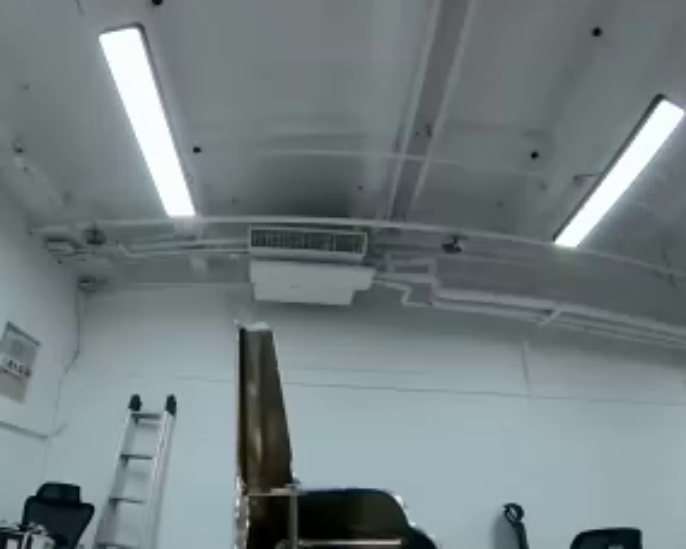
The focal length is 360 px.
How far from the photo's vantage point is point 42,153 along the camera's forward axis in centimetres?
992.3

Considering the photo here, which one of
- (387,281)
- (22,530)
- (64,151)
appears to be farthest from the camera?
(387,281)

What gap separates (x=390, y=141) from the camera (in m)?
12.365

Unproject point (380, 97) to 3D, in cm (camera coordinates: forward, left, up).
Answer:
(1117.4, -117.9, 516.7)

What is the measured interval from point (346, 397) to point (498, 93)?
38.102 feet

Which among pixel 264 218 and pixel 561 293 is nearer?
pixel 264 218

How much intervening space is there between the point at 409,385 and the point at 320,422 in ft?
12.915

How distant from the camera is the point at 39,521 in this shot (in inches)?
267.51

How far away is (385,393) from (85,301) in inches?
556.60

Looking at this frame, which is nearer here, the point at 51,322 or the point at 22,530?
the point at 22,530

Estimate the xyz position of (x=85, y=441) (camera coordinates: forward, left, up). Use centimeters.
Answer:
(1096.2, 996.9, -598.4)

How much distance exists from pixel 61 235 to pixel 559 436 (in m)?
21.785

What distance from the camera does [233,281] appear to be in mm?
15473

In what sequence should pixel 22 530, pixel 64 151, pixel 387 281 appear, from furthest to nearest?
pixel 387 281 > pixel 64 151 > pixel 22 530

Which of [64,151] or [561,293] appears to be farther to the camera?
[561,293]

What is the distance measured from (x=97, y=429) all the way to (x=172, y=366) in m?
4.033

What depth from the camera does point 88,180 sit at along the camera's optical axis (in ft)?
36.695

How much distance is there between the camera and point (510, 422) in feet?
46.070

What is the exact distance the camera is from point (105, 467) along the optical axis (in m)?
10.474

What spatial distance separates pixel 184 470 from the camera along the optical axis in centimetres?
1111.6

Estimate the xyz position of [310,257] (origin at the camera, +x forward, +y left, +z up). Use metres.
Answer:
(13.343, 1.134, 0.614)

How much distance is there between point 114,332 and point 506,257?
659.21 inches

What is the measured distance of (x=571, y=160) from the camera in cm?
1367.6
